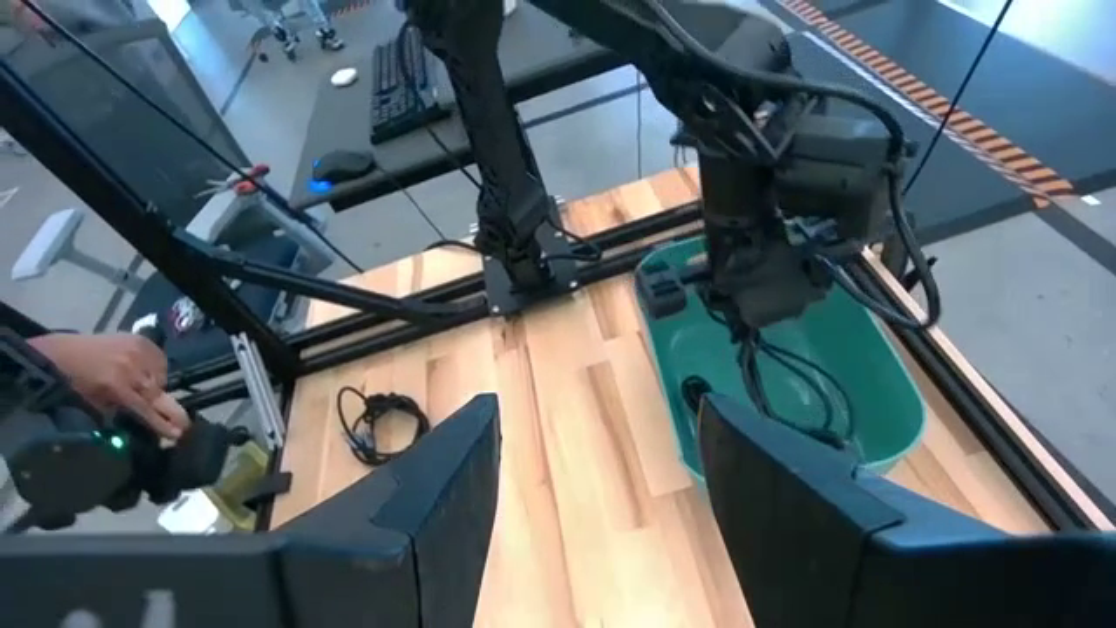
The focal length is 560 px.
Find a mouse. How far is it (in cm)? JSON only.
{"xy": [342, 166], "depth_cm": 100.3}
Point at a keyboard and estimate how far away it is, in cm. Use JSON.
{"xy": [405, 107], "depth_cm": 106.2}
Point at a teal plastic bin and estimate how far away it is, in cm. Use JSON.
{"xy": [834, 334], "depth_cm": 54.8}
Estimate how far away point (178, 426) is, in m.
0.53
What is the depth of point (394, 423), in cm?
68.8
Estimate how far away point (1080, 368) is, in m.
1.32
